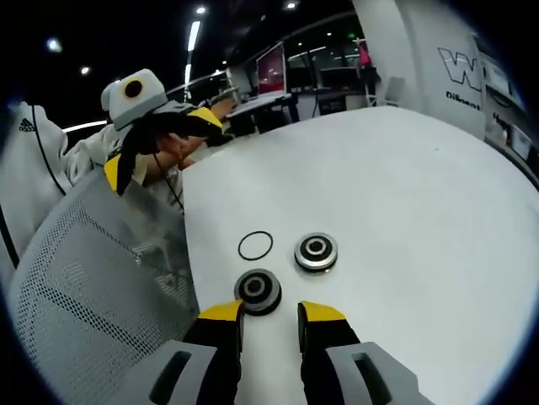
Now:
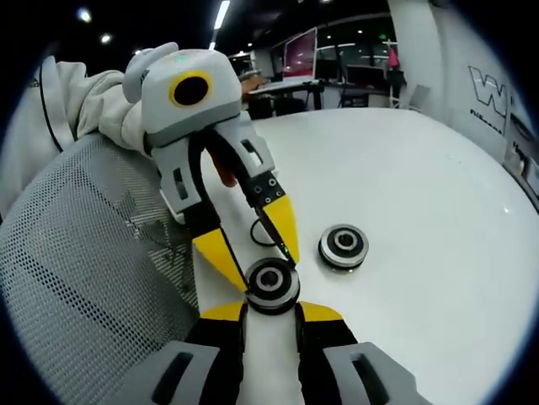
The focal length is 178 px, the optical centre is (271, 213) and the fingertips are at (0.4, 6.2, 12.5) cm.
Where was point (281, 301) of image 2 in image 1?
[266, 303]
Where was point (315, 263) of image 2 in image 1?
[293, 269]
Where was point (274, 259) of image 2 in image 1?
[257, 270]
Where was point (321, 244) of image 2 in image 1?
[296, 252]
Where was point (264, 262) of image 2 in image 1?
[249, 274]
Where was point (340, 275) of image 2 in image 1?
[316, 276]
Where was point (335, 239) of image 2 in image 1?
[306, 247]
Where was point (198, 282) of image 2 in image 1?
[197, 290]
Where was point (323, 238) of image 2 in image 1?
[297, 247]
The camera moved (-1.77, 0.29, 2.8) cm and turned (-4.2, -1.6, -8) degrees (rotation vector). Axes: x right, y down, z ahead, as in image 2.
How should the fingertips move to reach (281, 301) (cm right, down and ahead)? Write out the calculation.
In image 1: (266, 303)
Lens distortion: too large to triangulate
Depth ≈ 11.3 cm
Right of the camera ≈ 0.7 cm
Down from the camera ≈ 6.0 cm
Offset = (right, down, depth) - fingertips = (0.7, 6.0, 11.3) - (0.4, 6.2, 12.5) = (0.3, -0.2, -1.2) cm
Between the fingers? yes
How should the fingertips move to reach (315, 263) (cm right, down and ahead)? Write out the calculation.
In image 1: (293, 269)
Lens distortion: too large to triangulate
Depth ≈ 14.8 cm
Right of the camera ≈ 3.8 cm
Down from the camera ≈ 4.4 cm
Offset = (right, down, depth) - fingertips = (3.8, 4.4, 14.8) - (0.4, 6.2, 12.5) = (3.4, -1.8, 2.3) cm
Between the fingers? no
